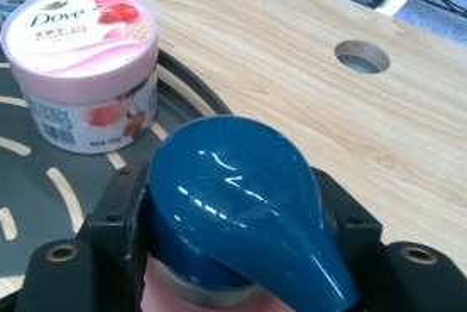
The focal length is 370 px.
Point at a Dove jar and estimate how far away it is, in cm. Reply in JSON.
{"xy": [76, 39], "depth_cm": 22.0}
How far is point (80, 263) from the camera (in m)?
0.067
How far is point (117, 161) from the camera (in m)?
0.257
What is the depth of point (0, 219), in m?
0.228
